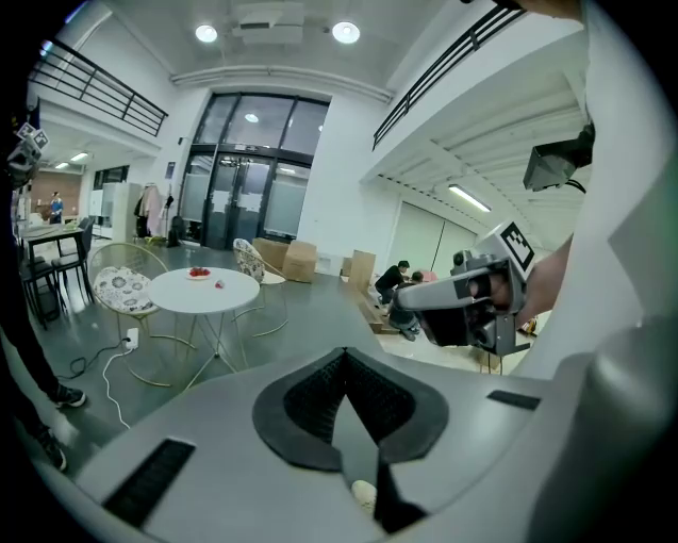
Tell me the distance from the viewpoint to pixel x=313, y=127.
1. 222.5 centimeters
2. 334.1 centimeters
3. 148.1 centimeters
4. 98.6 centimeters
2
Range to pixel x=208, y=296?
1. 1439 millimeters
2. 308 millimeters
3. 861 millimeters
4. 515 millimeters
4
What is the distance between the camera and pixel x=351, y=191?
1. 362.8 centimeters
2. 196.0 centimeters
1
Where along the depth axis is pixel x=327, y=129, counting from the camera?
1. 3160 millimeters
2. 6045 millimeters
1
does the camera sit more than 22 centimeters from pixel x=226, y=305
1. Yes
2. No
1
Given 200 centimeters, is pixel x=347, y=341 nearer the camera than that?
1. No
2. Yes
2
